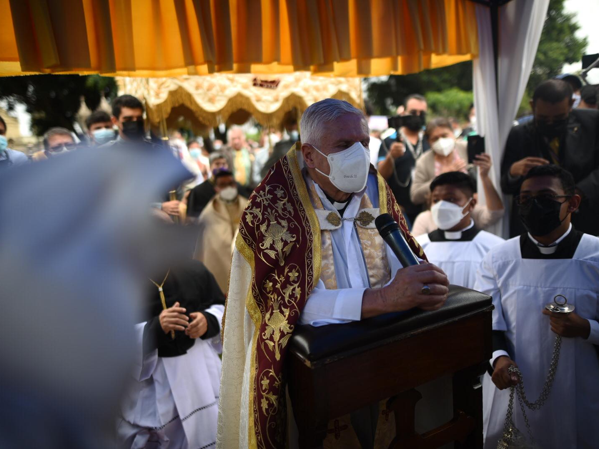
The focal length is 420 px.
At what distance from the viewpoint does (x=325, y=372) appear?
1.53 metres

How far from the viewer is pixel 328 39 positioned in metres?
3.40

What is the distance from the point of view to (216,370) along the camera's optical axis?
3.09m

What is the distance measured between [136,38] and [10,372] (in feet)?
7.95

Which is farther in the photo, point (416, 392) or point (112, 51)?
point (112, 51)

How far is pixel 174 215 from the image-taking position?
10.2ft

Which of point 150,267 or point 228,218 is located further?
point 228,218

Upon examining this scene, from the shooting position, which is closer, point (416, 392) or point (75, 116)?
point (416, 392)

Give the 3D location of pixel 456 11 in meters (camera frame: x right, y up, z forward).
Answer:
(1.50, 2.04, 4.02)

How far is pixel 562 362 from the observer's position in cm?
244

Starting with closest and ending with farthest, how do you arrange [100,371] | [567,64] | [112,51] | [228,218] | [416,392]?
[100,371] < [416,392] < [112,51] < [567,64] < [228,218]

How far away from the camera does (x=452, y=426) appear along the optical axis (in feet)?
6.22

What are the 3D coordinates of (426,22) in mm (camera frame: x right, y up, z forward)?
(1135, 1798, 3754)

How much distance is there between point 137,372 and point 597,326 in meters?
2.78

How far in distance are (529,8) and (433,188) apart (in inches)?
80.5

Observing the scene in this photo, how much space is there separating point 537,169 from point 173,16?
263cm

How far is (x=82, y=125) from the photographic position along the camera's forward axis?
19.4 meters

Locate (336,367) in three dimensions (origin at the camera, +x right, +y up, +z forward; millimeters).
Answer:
(136, -524, 1542)

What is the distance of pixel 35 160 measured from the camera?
1396mm

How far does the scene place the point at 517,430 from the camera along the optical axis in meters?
2.34

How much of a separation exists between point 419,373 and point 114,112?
4.03 meters

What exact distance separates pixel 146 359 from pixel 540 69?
4.84 m

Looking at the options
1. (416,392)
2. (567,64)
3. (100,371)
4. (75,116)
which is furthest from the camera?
(75,116)
